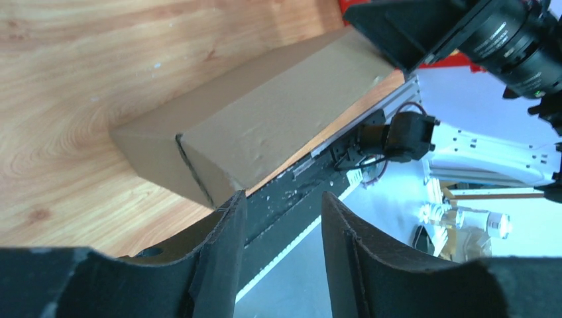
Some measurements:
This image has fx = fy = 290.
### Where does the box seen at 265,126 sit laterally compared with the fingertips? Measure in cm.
Left: 1.2 cm

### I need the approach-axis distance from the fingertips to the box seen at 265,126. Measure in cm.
Roughly 5.4 cm

